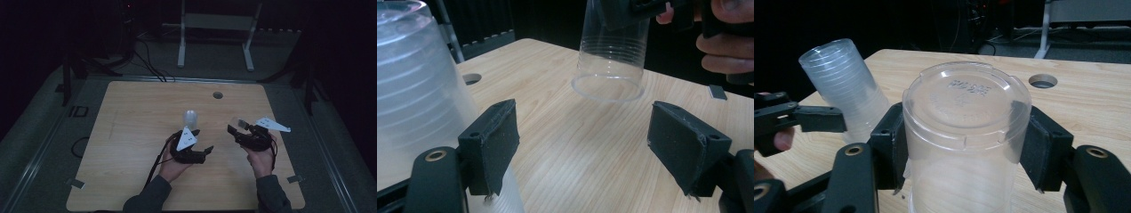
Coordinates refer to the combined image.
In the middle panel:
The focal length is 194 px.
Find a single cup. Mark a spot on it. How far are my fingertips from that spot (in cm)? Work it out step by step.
Where the fingertips would meet: at (581, 119), depth ≈ 11.4 cm
Single cup: at (610, 53), depth ≈ 15.3 cm
Forward = object depth - fingertip depth = 15.3 - 11.4 = 3.9 cm
Right of the fingertips ≈ 2.6 cm
Down from the fingertips ≈ -5.0 cm
Total distance = √(forward² + right² + down²) = √(3.9² + 2.6² + (-5.0)²) = 6.9 cm
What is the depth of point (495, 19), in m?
2.291
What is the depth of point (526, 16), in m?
1.369
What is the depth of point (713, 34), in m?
0.137
